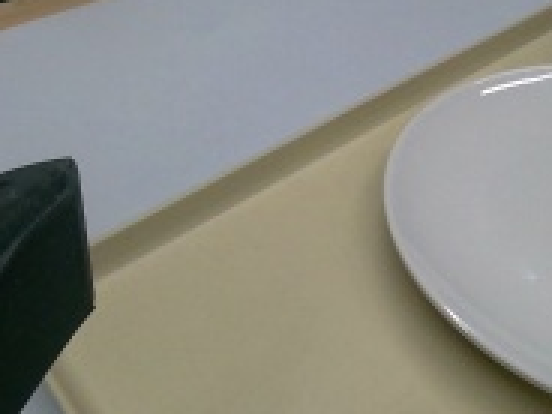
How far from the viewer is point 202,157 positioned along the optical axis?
12.19 inches

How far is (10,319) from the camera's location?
0.240ft

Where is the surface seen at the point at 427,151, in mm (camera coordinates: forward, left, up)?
(282, -67, 24)

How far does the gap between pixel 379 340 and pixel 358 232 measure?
0.173 feet

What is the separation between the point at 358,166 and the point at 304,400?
0.388ft

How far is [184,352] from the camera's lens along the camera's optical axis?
22.5 cm

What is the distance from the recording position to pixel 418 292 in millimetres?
234

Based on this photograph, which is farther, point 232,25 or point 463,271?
point 232,25

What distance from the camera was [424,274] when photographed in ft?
0.735

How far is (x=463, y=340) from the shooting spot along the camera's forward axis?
21.8 cm

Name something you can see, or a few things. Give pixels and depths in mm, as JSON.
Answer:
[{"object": "tray", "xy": [277, 298], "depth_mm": 239}]

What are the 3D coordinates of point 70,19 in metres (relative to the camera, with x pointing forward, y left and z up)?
(0.438, 0.135, 0.125)

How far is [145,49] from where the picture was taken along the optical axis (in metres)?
0.398

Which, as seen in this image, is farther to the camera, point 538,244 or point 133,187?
point 133,187

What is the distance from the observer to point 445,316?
0.212m

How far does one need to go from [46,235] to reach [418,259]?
171mm

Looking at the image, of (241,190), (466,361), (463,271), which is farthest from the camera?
(241,190)

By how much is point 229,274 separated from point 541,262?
0.116 m
